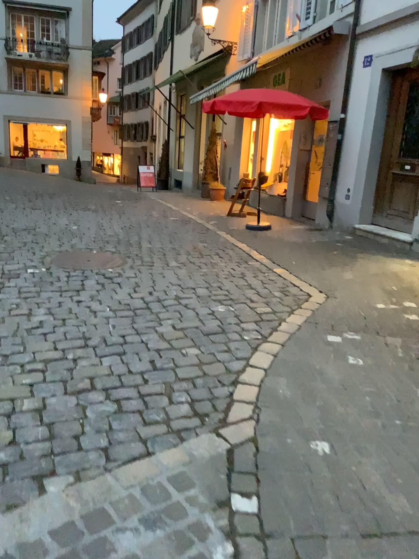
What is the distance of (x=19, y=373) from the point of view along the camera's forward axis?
258cm

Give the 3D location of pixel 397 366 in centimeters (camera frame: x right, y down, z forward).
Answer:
(120, 60, 295)

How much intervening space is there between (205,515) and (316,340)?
5.99 feet

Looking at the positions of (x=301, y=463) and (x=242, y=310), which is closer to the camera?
(x=301, y=463)

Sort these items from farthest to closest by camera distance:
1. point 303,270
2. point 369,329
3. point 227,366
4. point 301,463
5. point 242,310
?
point 303,270
point 242,310
point 369,329
point 227,366
point 301,463

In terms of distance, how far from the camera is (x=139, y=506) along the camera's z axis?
1.71m

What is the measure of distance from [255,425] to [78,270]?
9.20 feet

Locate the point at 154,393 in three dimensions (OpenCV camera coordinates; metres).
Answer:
(-0.29, 0.66, 2.54)

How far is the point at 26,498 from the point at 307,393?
60.0 inches

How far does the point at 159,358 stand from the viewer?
2.94 m

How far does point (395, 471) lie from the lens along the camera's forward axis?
78.3 inches

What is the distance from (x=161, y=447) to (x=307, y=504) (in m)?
0.67

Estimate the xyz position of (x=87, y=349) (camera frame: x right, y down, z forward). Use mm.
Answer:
(-774, 485, 2951)

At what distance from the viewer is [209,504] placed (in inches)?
69.4

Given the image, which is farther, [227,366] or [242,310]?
[242,310]

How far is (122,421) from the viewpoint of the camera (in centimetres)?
226

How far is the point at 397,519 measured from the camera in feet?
5.61

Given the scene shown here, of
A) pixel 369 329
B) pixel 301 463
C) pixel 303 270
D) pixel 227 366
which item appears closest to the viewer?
pixel 301 463

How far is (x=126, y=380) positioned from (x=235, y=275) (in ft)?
7.60

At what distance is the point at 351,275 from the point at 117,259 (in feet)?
8.11

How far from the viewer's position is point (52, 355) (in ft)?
9.25

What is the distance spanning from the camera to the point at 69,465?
1921 mm

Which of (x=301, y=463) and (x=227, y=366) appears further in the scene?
(x=227, y=366)
